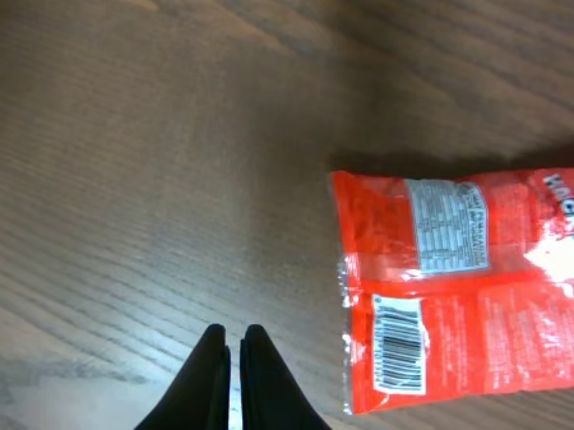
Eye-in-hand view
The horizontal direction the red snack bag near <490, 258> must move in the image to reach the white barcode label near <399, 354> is left.
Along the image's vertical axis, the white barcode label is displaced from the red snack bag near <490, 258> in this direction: down.
